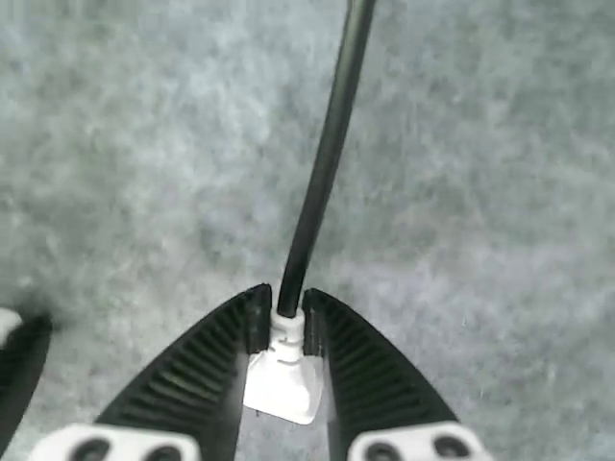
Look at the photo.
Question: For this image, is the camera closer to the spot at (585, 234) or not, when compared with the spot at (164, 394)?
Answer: no

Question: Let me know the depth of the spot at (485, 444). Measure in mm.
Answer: 180

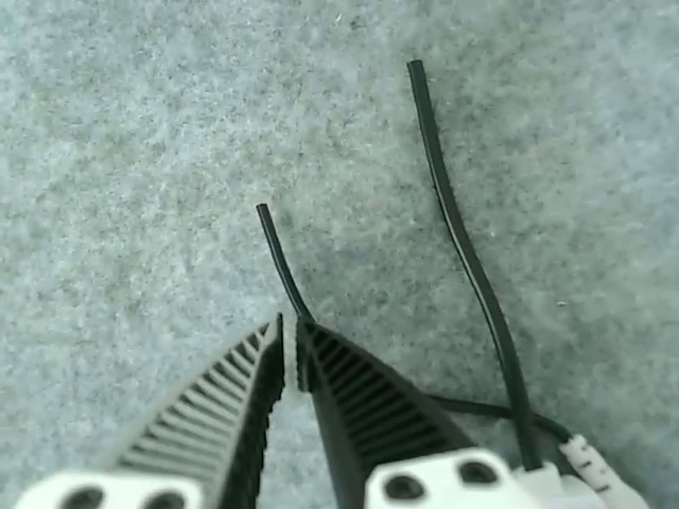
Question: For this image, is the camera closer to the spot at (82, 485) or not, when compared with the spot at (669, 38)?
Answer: yes

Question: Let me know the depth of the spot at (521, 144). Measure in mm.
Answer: 146

